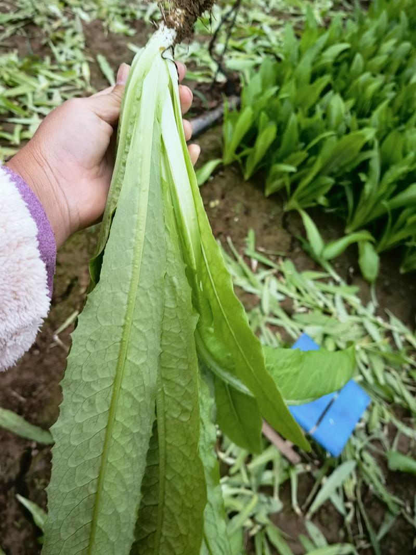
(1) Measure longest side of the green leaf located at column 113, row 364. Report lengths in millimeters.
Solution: 340 mm
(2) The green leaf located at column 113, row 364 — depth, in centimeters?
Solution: 35.1 cm
